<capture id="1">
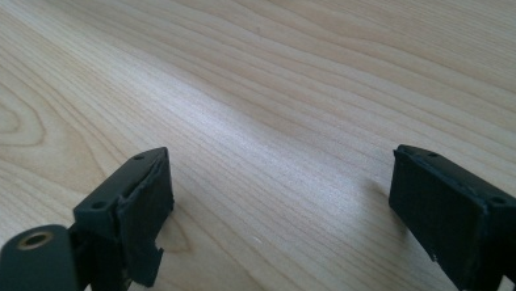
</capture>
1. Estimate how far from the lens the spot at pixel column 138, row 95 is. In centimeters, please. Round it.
13 centimeters
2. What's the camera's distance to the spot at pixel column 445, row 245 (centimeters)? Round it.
7 centimeters
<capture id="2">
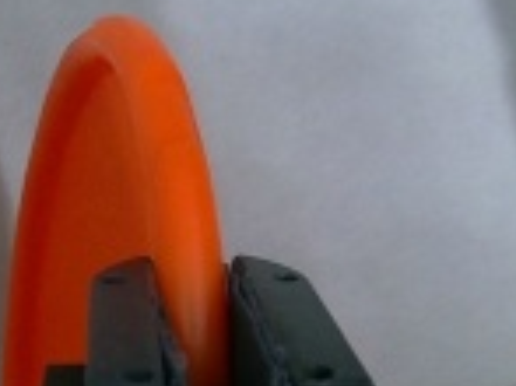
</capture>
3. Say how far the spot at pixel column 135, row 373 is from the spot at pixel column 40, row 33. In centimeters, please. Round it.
20 centimeters
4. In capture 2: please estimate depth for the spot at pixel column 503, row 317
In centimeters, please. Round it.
30 centimeters
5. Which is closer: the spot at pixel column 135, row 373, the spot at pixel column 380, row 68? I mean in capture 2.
The spot at pixel column 135, row 373
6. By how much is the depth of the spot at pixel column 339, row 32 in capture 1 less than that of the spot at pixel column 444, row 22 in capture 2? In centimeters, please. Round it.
15 centimeters
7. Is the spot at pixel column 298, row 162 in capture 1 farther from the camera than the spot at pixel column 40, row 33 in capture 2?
Nope
